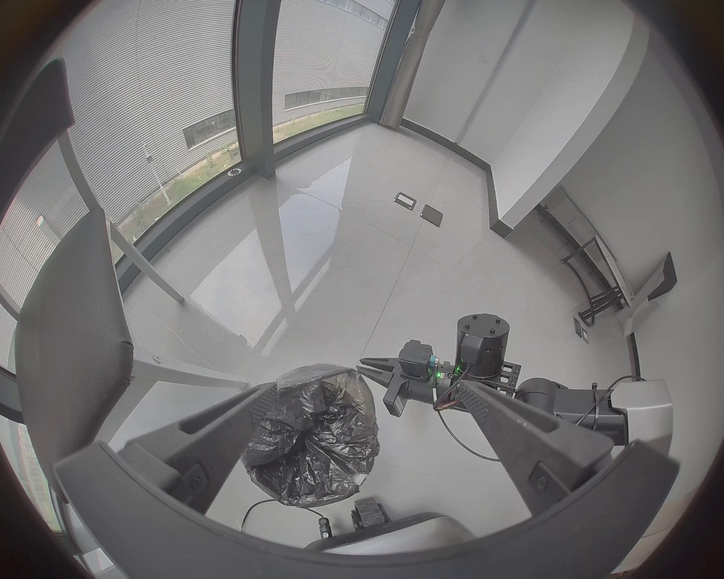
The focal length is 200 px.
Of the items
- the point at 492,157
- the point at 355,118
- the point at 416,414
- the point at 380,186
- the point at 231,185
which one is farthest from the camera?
the point at 492,157

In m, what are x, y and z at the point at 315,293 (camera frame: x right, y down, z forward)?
(-0.157, 0.010, 0.649)

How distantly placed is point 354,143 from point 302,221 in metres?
0.97

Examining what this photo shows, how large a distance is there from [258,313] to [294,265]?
0.700ft

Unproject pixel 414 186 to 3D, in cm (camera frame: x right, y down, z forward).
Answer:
(33.4, -66.3, 112.7)

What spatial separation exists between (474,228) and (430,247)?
46.6 cm

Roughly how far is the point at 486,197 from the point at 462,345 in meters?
1.75

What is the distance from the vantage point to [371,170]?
1.10m

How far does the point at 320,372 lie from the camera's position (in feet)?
1.09

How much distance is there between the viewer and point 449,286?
2.650 feet

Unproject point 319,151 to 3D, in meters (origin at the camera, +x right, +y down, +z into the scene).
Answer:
(-0.274, -0.904, 1.084)

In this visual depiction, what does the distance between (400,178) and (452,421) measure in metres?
1.31

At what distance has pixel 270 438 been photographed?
0.856ft

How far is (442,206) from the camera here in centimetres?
109.9

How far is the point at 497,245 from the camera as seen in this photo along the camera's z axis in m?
1.08

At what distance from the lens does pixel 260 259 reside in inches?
25.76

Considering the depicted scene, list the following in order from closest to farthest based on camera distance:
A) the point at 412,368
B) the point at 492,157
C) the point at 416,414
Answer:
the point at 412,368 → the point at 416,414 → the point at 492,157

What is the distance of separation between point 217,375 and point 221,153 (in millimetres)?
954

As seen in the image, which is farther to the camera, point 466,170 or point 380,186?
point 466,170

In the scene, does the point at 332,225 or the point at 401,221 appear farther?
the point at 401,221

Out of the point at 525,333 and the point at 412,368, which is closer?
the point at 412,368

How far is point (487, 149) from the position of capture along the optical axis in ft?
5.19

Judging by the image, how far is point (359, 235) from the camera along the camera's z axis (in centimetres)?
81.4
